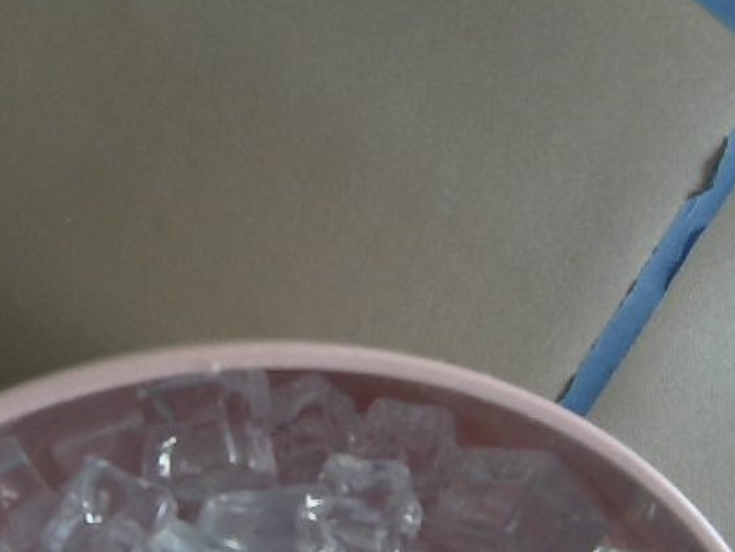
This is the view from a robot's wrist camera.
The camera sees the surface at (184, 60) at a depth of 20.4 cm.
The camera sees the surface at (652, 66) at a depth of 23.4 cm.
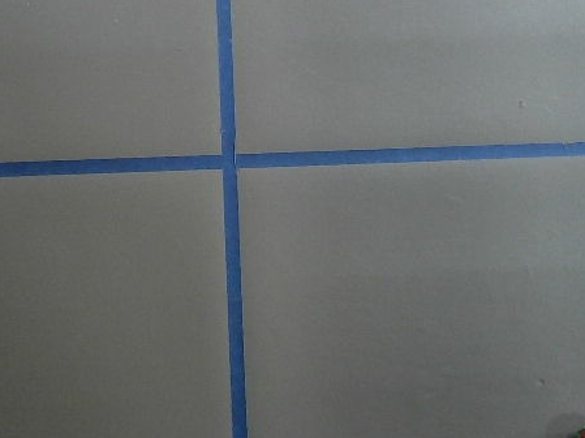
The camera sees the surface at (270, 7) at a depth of 41.6 cm.
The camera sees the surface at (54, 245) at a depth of 39.9 cm.
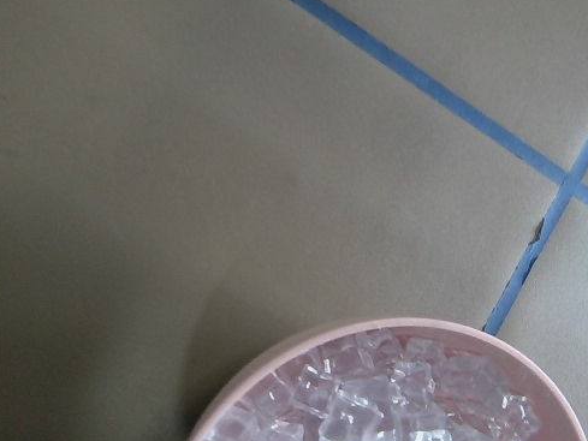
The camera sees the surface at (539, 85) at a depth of 34.7 cm.
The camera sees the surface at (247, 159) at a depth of 31.3 cm.
